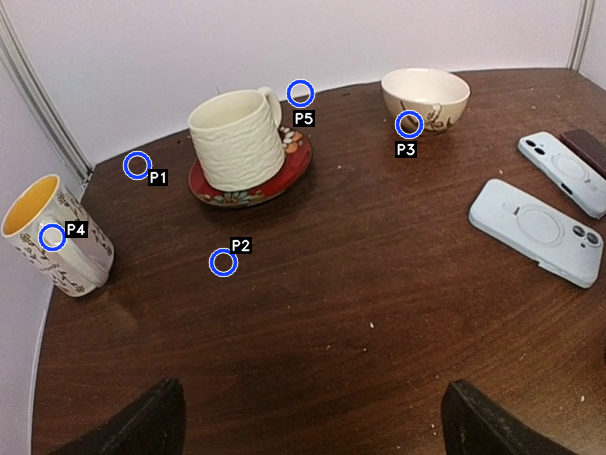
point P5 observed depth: 54.1 cm
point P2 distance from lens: 30.9 cm
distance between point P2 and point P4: 17.0 cm
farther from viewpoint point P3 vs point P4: point P3
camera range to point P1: 45.7 cm
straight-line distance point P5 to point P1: 31.1 cm
